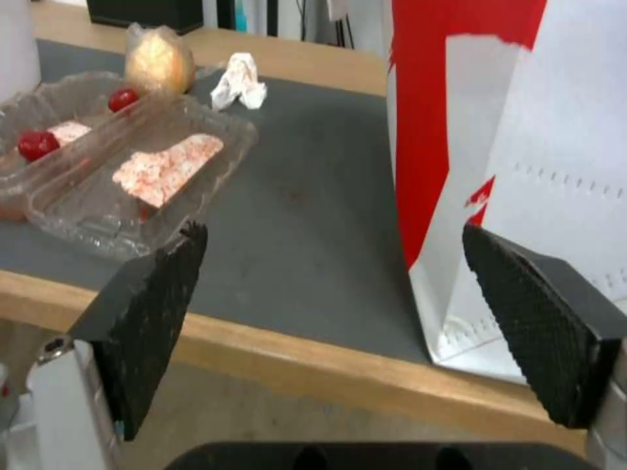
Who is nearer to the camera, the spot at pixel column 605, row 254 or the spot at pixel column 301, row 284?
Answer: the spot at pixel column 605, row 254
Next, the distance between the spot at pixel column 209, row 282 and the spot at pixel column 301, row 284. (in centimetres)
Answer: 6.5 centimetres
Is the spot at pixel column 209, row 282 at less than 40 centimetres from the camera? (yes/no)
Answer: yes
Where along the depth axis is the spot at pixel column 434, row 343, counting from the camera (centimetres)?
Answer: 18.6 centimetres
Tell me the distance from the viewpoint to the spot at pixel column 143, row 192. (in centimetres)
Answer: 27.0 centimetres
For this photo, is the spot at pixel column 361, row 315 or the spot at pixel column 288, row 136 closer to the camera?
Answer: the spot at pixel column 361, row 315
how far between the spot at pixel column 434, row 343 and the spot at pixel column 361, row 315
(in centimetres)
Answer: 4.8 centimetres
I'd like to know the distance between the spot at pixel column 143, row 192 and the spot at pixel column 288, row 136. (in centimetres)
Answer: 17.4 centimetres
